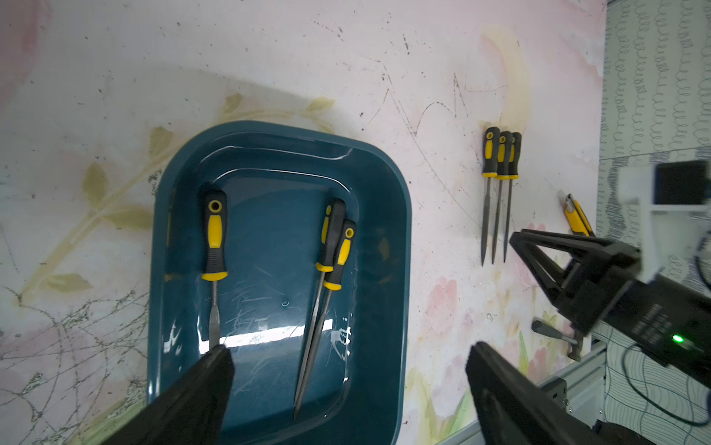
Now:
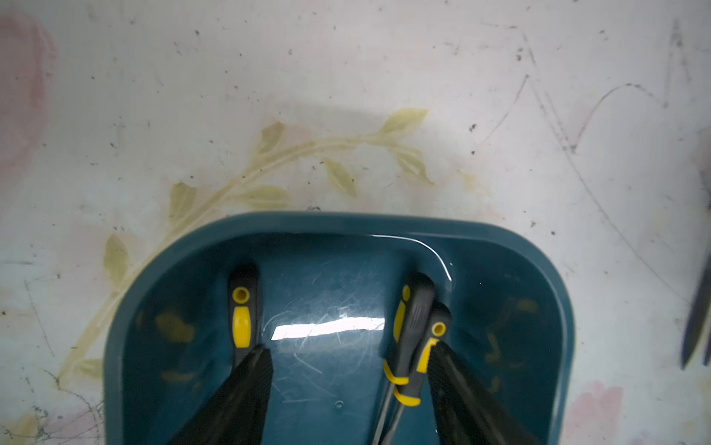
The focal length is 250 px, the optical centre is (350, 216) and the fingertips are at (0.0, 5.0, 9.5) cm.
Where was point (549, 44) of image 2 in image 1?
[397, 74]
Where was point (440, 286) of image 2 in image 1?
[349, 211]
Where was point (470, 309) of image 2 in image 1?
[367, 221]
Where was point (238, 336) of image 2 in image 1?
[212, 239]
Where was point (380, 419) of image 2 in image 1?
[315, 304]
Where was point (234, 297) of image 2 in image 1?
[210, 208]
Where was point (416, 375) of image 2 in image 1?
[337, 266]
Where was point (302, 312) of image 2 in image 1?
[256, 229]
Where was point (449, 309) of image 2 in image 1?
[355, 223]
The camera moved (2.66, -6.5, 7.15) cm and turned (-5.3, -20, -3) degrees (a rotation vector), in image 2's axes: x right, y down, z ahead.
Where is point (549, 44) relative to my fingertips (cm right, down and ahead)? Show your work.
In image 1: (397, 74)
Lens distortion: small
Corrected for the turn = (397, 74) rotated by (5.3, 20, 3) degrees = (516, 22)
Shift in x = 516 - 549 = -33 px
Pixels from centre = 516 - 350 = 166 px
Depth = (focal length * move right - pixels from centre * move ahead) / shift = (250 * 2.66 - 166 * 7.15) / (-33) = (665 - 1186.9) / (-33) = -521.9 / (-33) = 15.8 cm
Right of the camera ≈ 12.6 cm
Down from the camera ≈ -10.2 cm
From the fingertips = (right, down, depth) - fingertips = (12.6, -10.2, 15.8) - (0.0, 5.0, 9.5) = (12.6, -15.2, 6.3) cm
Is that point where the fingertips would close? no
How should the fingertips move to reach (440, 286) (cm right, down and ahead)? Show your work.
In image 1: (349, 211)
Lens distortion: small
Corrected for the turn = (349, 211) rotated by (5.3, 20, 3) degrees = (441, 189)
Shift in y = 189 - 286 = -97 px
Pixels from centre = 189 - 216 = -27 px
Depth = (focal length * move down - pixels from centre * move ahead) / shift = (250 * (-6.5) - (-27) * 7.15) / (-97) = (-1625 - (-193.05)) / (-97) = -1431.95 / (-97) = 14.8 cm
Right of the camera ≈ 5.3 cm
Down from the camera ≈ 3.9 cm
From the fingertips = (right, down, depth) - fingertips = (5.3, 3.9, 14.8) - (0.0, 5.0, 9.5) = (5.3, -1.1, 5.3) cm
Is that point where the fingertips would close? no
